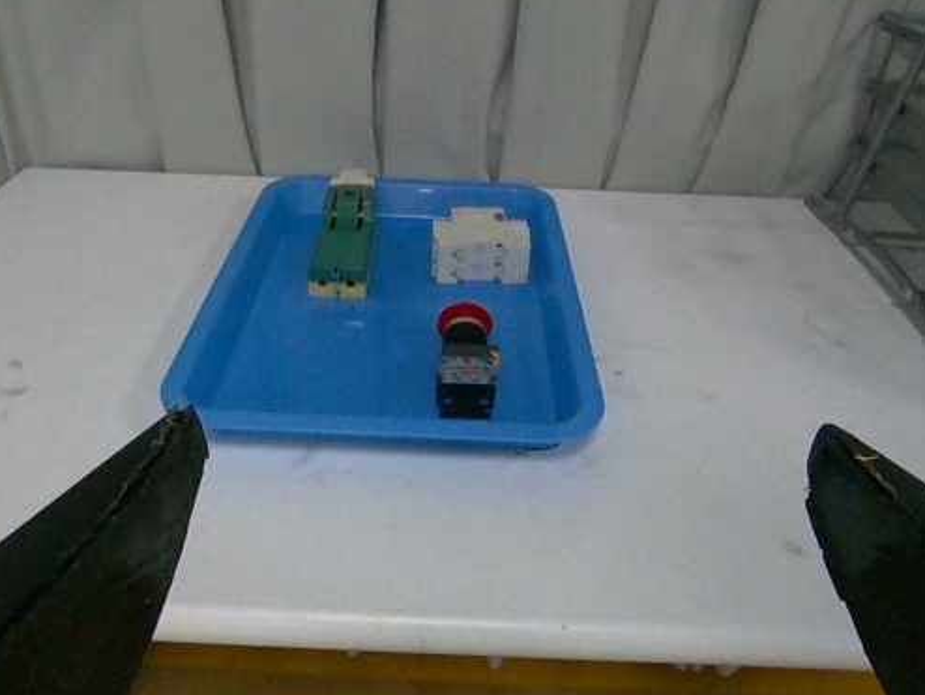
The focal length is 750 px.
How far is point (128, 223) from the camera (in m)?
0.67
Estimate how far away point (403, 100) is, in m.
0.69
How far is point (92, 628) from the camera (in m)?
0.07
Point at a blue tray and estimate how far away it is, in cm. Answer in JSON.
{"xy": [298, 364], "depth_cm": 51.2}
